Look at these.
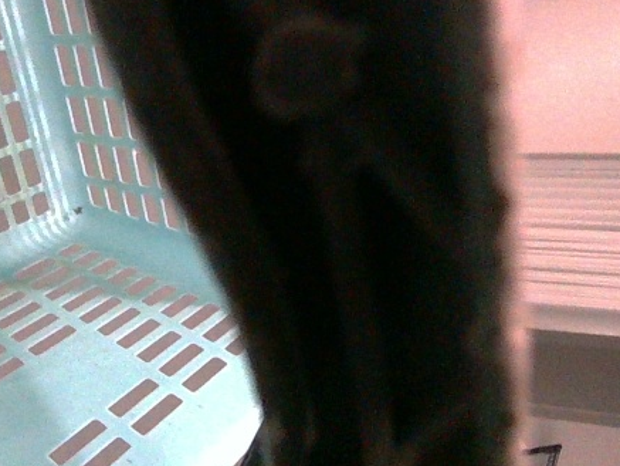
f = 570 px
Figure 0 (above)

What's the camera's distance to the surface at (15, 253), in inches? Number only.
12.4
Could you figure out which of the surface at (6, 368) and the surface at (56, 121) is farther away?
surface at (56, 121)
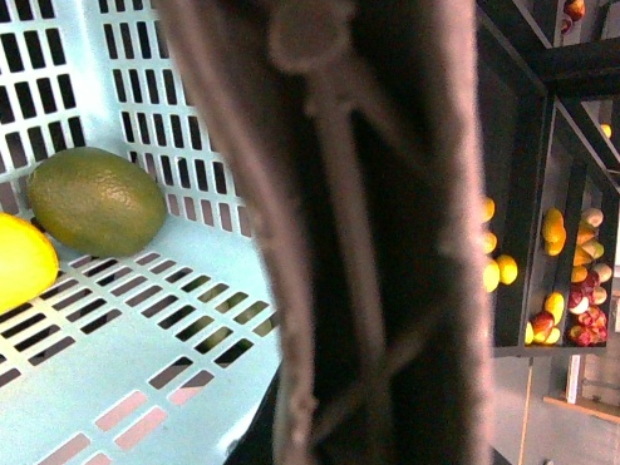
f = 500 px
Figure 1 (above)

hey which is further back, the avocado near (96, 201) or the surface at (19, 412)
avocado near (96, 201)
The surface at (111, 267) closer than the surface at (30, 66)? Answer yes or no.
No
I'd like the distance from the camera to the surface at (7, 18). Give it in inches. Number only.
10.0
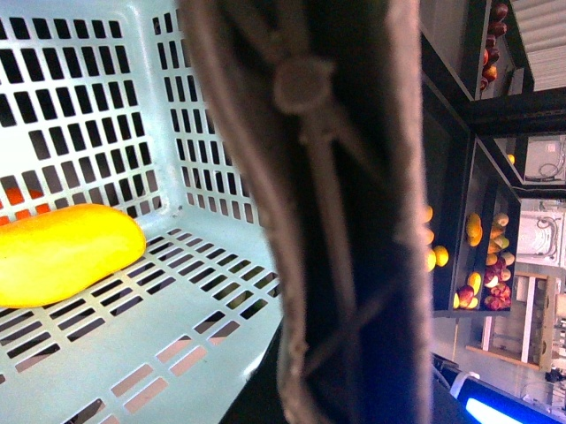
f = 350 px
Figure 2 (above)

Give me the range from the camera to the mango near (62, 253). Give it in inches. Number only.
9.5
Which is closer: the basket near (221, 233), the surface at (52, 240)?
surface at (52, 240)
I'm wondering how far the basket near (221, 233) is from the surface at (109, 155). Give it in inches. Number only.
4.6
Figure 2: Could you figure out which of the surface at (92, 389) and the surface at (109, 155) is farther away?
surface at (109, 155)
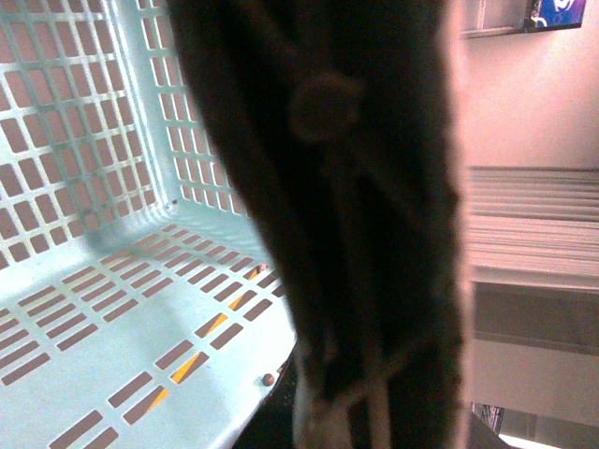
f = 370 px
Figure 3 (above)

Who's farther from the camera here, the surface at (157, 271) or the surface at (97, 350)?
surface at (157, 271)
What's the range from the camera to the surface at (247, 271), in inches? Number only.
10.8
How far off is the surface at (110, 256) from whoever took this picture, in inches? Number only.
11.9
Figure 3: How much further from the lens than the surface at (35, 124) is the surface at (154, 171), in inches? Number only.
2.8
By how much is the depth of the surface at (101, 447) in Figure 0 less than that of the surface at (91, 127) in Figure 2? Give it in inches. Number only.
2.9
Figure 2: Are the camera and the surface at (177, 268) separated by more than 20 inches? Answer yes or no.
No
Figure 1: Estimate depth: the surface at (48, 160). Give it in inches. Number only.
10.7
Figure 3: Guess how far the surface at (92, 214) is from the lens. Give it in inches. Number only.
12.0
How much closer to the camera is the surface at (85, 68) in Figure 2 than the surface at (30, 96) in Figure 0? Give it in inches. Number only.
1.6
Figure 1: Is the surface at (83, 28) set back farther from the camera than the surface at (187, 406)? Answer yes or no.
Yes
